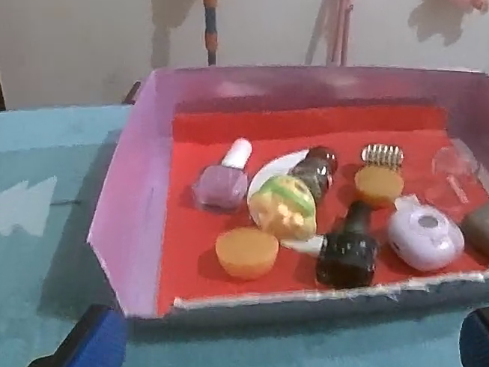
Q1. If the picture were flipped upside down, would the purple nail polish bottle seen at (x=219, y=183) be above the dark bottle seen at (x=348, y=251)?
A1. no

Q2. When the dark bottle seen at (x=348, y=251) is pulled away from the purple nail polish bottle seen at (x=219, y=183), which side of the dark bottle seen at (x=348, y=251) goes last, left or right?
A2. left

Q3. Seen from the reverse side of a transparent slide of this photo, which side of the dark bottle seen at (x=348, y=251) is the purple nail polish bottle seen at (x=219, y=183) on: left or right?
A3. right

